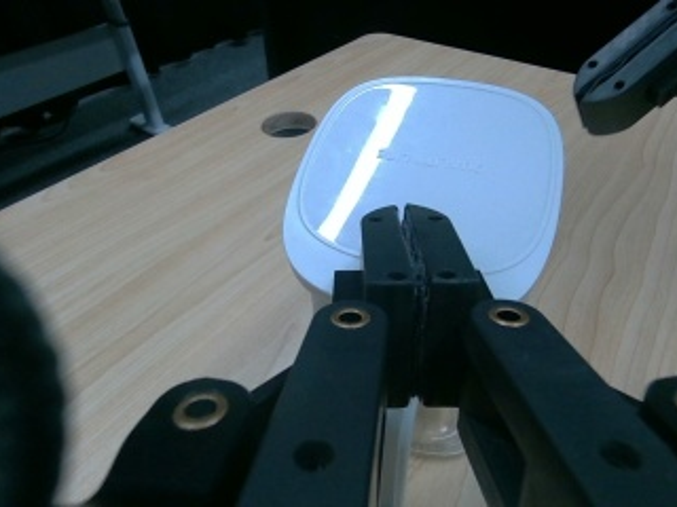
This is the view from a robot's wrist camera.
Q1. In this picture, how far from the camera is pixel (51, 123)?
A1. 70.6 in.

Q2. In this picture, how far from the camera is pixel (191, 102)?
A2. 74.3 in.

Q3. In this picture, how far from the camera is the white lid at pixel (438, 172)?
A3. 5.1 in.

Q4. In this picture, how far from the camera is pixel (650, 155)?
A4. 13.9 in.

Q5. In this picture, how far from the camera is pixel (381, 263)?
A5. 3.5 in.

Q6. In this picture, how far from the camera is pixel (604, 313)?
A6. 9.6 in.

